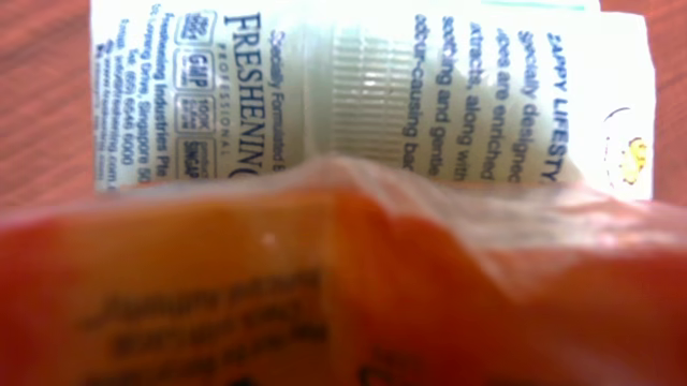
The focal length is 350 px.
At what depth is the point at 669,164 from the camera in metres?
0.223

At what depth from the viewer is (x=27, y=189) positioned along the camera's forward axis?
0.160 m

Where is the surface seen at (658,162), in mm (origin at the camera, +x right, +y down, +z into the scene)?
(202, -20, 222)

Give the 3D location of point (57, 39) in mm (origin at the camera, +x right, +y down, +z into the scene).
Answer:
(-137, -74, 165)

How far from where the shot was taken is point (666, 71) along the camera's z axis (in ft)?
0.739

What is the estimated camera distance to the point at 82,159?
0.165 m

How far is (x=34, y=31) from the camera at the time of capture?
0.163 m

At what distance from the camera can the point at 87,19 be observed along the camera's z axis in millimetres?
167

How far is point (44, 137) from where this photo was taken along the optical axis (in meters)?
0.162

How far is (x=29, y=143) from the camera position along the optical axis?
0.528 feet

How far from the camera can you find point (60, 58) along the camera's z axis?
165mm

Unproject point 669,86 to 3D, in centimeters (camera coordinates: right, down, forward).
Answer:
(21.2, -7.0, 22.5)
